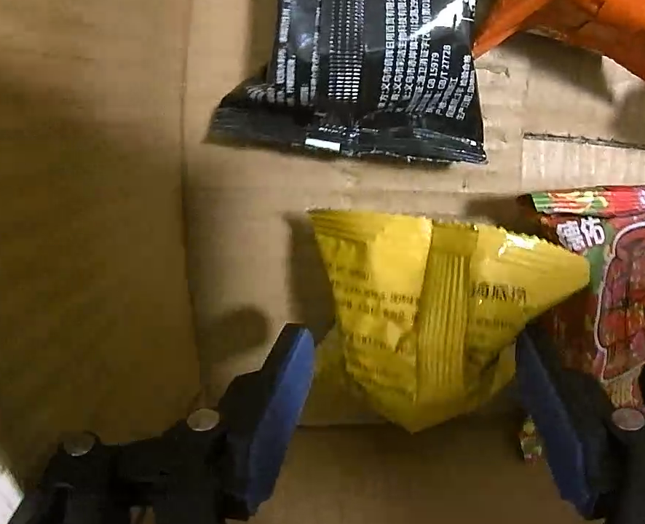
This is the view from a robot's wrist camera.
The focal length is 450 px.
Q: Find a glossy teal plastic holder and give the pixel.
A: I don't see the glossy teal plastic holder anywhere in the frame.
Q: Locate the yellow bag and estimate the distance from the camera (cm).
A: [439, 311], 10.0cm
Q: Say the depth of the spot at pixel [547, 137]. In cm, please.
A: 12.2cm
